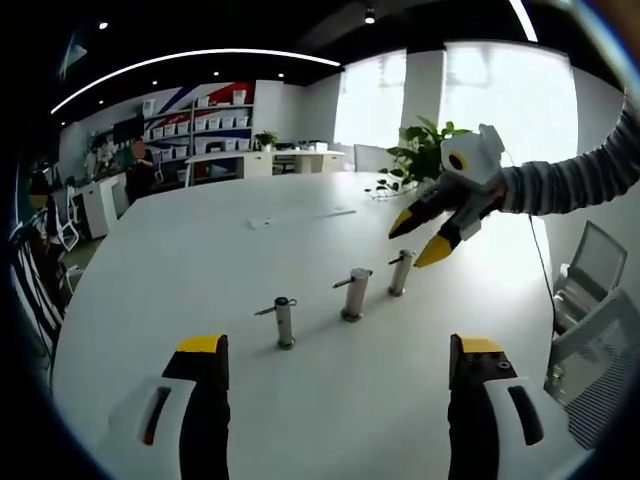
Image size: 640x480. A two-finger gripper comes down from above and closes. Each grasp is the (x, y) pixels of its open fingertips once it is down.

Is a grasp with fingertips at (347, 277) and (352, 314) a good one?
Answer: Yes

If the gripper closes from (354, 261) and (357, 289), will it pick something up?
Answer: No

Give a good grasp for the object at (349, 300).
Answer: [[331, 303], [368, 287]]

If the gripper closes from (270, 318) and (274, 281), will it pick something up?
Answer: No

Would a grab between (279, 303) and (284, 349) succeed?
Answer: Yes

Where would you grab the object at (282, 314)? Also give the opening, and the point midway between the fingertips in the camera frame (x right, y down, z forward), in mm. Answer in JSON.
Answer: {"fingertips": [[259, 317], [303, 322]], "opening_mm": 44, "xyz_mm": [-51, 74, 192]}

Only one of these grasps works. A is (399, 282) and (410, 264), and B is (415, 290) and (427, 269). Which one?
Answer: A

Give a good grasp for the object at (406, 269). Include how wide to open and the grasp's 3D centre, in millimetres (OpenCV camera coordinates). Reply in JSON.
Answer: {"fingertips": [[381, 271], [416, 268]], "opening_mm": 57, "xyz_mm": [91, 35, 283]}

